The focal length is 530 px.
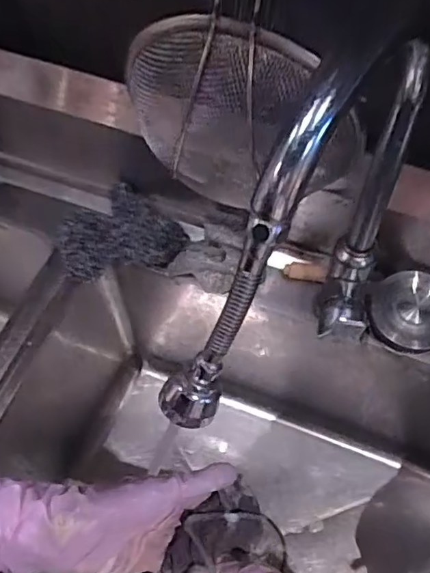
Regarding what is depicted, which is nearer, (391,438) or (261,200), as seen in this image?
(261,200)

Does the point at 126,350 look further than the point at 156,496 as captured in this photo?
Yes

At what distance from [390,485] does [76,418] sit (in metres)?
0.453

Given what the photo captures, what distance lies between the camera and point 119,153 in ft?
2.056

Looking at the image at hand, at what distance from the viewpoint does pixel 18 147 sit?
666 millimetres

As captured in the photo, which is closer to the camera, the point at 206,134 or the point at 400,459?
the point at 206,134

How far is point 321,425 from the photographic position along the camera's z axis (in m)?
0.724

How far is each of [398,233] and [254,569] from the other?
361 millimetres

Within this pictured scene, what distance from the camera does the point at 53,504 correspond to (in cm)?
32.4

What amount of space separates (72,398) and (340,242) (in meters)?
0.426

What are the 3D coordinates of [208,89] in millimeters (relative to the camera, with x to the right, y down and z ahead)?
(-4, -135, 430)

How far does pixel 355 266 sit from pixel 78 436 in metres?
0.474

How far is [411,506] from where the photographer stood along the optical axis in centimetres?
66.9

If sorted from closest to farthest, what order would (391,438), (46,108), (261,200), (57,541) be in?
(261,200) < (57,541) < (46,108) < (391,438)

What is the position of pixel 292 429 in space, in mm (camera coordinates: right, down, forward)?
(110, 205, 729)

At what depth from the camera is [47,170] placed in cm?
66.6

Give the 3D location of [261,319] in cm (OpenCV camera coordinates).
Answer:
(5.1, 4.1, 58.2)

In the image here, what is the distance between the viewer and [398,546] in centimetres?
63.8

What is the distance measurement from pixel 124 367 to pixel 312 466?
0.304m

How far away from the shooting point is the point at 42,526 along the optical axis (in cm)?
31.5

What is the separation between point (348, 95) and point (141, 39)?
0.677 feet

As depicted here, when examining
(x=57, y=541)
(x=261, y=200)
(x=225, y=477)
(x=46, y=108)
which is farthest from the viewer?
(x=46, y=108)

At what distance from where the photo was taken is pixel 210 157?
1.833 ft
